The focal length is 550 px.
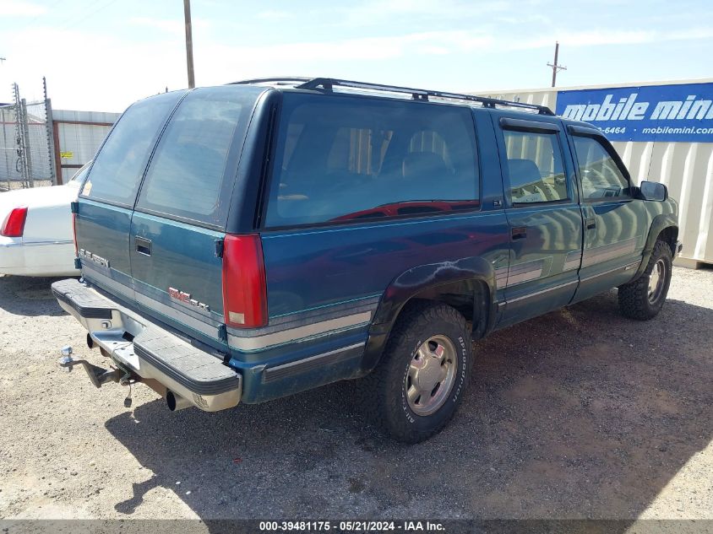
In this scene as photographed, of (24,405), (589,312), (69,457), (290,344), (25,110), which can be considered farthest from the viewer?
(25,110)

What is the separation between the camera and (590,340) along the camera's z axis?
16.9 ft

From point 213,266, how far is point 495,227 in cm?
184

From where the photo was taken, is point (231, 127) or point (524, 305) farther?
point (524, 305)

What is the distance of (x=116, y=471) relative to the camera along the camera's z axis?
3.00 meters

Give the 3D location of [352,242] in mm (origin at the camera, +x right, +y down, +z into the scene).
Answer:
(-19, -120, 2703)

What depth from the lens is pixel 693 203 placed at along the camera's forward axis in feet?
27.2

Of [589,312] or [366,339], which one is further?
[589,312]

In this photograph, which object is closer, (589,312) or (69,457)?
(69,457)

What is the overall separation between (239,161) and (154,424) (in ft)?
6.30

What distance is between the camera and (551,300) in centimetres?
417

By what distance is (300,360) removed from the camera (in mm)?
2629

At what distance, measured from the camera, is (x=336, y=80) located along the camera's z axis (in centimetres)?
287

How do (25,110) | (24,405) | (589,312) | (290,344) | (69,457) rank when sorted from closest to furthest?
(290,344)
(69,457)
(24,405)
(589,312)
(25,110)

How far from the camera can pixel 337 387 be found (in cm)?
400

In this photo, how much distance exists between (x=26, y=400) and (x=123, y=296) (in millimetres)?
1252

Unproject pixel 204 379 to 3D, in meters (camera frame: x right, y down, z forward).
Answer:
(-0.66, 0.48, 2.38)

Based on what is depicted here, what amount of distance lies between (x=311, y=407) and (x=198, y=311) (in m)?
1.41

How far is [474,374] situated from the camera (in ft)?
14.2

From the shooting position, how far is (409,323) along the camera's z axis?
3.11 meters

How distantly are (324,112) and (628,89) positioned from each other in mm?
7931

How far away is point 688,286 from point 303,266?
670 centimetres

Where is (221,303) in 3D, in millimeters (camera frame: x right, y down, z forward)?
(-599, 162, 2460)
